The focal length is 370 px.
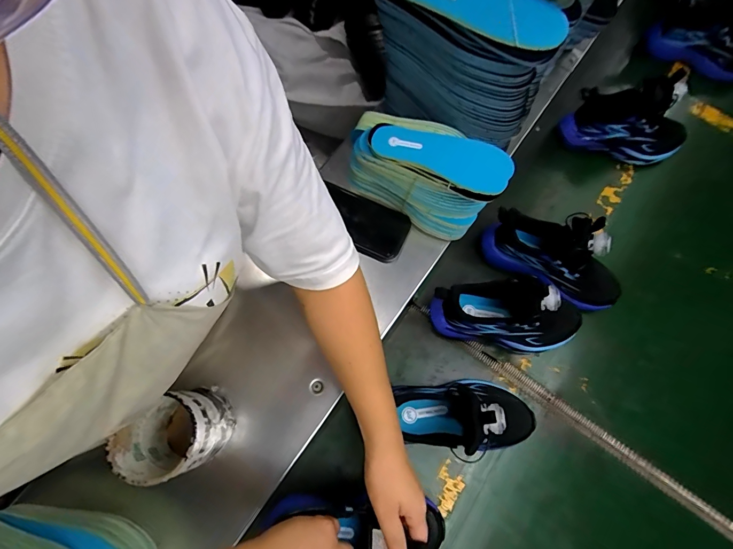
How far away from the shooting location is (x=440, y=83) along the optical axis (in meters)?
0.518

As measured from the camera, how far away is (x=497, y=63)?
1.460 feet

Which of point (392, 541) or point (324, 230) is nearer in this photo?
point (324, 230)

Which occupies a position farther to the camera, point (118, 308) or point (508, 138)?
point (508, 138)

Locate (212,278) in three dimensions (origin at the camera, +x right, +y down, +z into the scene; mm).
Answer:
(-103, 3, 248)

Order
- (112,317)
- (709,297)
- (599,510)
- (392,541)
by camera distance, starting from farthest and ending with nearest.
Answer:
1. (709,297)
2. (599,510)
3. (392,541)
4. (112,317)

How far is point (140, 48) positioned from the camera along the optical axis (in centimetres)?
16.7

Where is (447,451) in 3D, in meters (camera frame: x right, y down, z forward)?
(0.106, 0.230, 0.479)

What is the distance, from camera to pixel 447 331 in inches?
20.08

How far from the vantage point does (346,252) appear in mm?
327

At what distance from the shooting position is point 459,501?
46.2 centimetres

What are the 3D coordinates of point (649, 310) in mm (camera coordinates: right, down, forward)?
(427, 54, 557)

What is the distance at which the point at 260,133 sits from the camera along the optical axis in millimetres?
223

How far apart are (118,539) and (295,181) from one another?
0.423m

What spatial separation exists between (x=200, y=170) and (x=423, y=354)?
0.392 meters

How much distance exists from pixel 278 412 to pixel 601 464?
469 mm

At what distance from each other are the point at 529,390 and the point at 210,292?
44.2 cm

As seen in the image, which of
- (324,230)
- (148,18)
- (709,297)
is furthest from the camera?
(709,297)

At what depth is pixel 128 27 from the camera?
0.530ft

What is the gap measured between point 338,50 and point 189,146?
2.532 ft

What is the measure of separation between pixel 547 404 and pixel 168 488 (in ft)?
1.820

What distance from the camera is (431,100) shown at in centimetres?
55.2

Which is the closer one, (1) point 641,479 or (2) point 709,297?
(1) point 641,479
